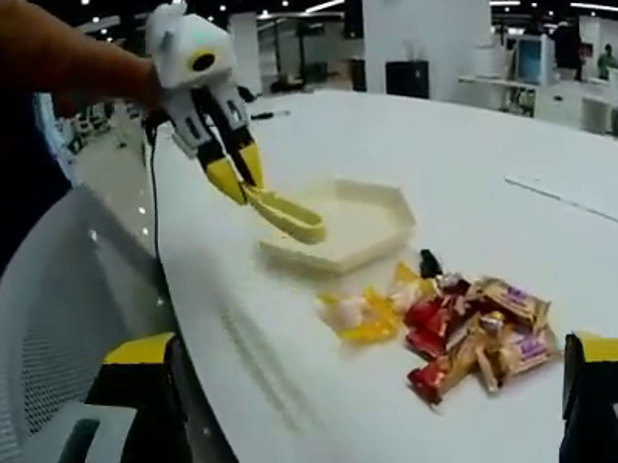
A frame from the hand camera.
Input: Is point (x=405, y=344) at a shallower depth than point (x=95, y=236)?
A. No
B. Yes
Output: B. Yes
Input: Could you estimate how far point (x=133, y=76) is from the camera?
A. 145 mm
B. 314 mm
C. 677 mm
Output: B. 314 mm
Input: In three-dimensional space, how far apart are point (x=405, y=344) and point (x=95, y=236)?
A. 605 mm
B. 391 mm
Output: B. 391 mm
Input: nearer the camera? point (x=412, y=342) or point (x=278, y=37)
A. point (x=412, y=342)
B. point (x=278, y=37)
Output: A. point (x=412, y=342)
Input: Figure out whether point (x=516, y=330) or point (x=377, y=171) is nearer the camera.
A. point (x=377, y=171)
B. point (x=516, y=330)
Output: B. point (x=516, y=330)
